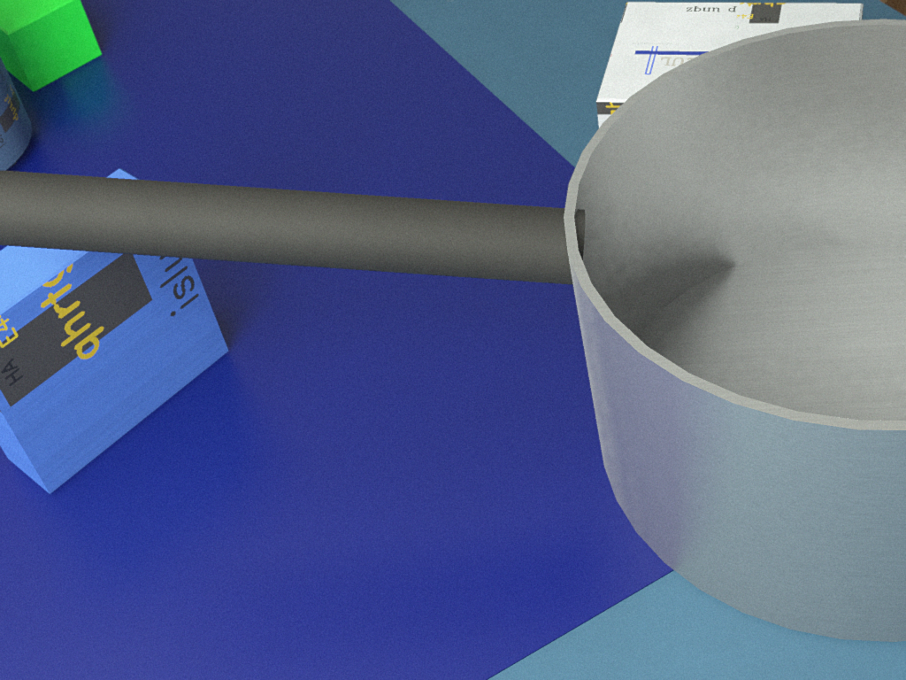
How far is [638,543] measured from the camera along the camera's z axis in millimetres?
425

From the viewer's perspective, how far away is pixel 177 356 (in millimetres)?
495

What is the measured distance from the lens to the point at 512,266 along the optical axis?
393 millimetres

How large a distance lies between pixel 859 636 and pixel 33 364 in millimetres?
269

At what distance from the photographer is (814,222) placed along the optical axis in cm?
49.0

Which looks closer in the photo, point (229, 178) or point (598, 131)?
point (598, 131)

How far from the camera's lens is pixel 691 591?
1.349 ft

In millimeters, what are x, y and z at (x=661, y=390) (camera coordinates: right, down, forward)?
(54, 13, 354)

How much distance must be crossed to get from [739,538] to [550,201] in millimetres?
205

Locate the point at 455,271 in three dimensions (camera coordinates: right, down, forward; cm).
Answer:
(0.1, -2.0, 39.6)

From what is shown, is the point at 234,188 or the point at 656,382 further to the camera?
the point at 234,188

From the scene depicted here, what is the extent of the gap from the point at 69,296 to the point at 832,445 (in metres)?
0.249

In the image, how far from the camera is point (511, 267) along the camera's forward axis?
0.393m

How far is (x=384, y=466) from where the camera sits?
0.463 meters

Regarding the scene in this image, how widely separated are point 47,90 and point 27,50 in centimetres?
2.2

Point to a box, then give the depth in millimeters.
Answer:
(93, 350), 465 millimeters

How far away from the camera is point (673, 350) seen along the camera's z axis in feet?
1.555

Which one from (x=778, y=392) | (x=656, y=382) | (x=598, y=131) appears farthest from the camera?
(x=778, y=392)
